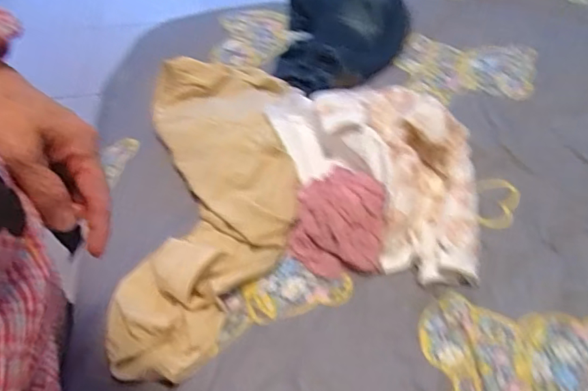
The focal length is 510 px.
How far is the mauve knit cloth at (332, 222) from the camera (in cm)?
74.1
